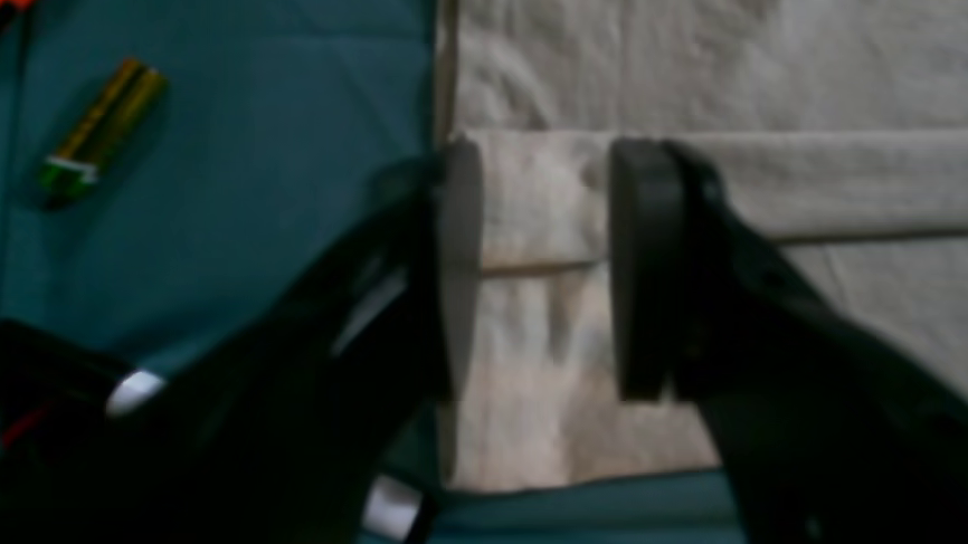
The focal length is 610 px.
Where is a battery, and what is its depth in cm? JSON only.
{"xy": [103, 132], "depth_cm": 20.1}
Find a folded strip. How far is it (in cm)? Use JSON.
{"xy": [845, 185], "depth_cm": 22.9}
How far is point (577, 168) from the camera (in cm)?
21.9
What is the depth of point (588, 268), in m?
0.22
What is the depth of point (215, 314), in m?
0.20
